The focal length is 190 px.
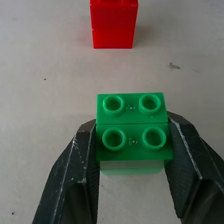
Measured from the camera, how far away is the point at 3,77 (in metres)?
0.137

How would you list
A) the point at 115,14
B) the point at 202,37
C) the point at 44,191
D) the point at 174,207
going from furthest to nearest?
the point at 202,37 → the point at 115,14 → the point at 174,207 → the point at 44,191

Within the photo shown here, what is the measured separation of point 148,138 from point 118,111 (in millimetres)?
18

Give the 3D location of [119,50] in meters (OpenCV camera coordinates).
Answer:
(0.006, -0.049, 0.146)

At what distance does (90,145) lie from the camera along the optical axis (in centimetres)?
7.1

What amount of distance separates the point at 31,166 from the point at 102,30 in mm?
104

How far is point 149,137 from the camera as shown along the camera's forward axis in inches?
3.18

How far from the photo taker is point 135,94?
0.088 metres

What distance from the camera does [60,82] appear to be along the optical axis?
0.134m

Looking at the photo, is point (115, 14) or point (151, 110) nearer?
point (151, 110)

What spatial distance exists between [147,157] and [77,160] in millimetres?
30

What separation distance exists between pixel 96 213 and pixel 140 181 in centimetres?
2.6

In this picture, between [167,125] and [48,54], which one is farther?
[48,54]

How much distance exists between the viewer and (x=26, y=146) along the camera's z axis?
0.115 metres

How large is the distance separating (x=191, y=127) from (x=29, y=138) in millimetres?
96

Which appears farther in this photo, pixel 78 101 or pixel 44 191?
pixel 78 101

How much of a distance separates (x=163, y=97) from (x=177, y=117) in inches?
0.45

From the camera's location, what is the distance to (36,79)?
136 mm

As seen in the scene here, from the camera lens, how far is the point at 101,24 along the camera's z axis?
12.8cm

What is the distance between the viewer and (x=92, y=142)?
0.076 metres

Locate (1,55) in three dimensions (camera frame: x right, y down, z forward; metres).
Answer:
(-0.088, -0.045, 0.145)

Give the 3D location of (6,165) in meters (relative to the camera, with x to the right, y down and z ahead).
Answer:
(-0.064, 0.032, 0.110)

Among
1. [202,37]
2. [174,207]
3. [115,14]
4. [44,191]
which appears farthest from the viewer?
[202,37]
